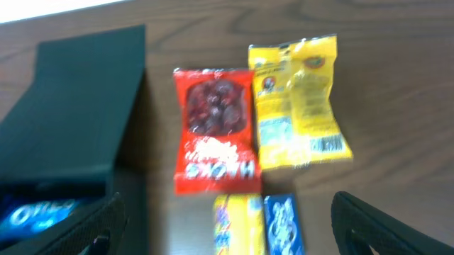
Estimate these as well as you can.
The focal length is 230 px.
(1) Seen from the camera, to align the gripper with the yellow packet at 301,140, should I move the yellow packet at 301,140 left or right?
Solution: left
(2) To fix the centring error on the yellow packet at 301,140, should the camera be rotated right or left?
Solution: right
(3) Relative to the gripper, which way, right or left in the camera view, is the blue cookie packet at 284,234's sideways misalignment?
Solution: right
